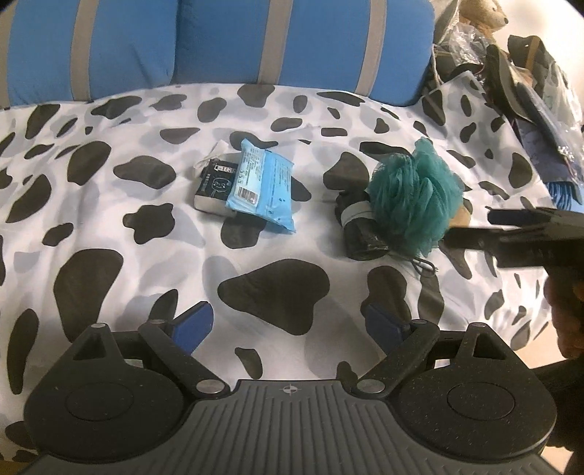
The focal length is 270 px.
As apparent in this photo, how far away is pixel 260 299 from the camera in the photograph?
242mm

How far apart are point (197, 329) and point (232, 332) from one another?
0.10 meters

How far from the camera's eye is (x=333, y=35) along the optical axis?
16.89 inches

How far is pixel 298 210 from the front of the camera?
1.043 feet

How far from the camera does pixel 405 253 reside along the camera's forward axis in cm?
29.7

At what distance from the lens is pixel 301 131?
430 millimetres

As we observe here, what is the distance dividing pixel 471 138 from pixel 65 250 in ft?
2.50

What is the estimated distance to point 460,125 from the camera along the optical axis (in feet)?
1.69

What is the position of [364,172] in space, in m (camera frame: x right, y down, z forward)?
(0.110, -0.105, 0.380)

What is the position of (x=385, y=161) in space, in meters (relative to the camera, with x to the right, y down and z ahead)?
(0.102, -0.088, 0.266)

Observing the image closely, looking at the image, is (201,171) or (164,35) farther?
(164,35)

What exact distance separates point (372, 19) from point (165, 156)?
51.1 centimetres

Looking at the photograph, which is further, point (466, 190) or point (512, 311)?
point (466, 190)

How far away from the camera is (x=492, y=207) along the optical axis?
1.358 ft

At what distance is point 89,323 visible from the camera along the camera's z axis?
0.19 m

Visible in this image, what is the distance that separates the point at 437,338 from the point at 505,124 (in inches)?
25.09

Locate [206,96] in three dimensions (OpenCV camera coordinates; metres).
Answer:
(-0.149, -0.266, 0.423)

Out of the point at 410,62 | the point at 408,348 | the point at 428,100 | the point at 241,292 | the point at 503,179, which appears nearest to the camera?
the point at 408,348

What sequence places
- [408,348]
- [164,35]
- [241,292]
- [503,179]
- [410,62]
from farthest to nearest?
[410,62]
[503,179]
[164,35]
[241,292]
[408,348]

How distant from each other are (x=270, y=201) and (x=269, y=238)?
4.0 cm

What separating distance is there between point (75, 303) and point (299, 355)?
21.2 centimetres

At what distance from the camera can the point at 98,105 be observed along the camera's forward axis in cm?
37.7

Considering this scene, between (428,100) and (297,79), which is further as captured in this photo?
(428,100)
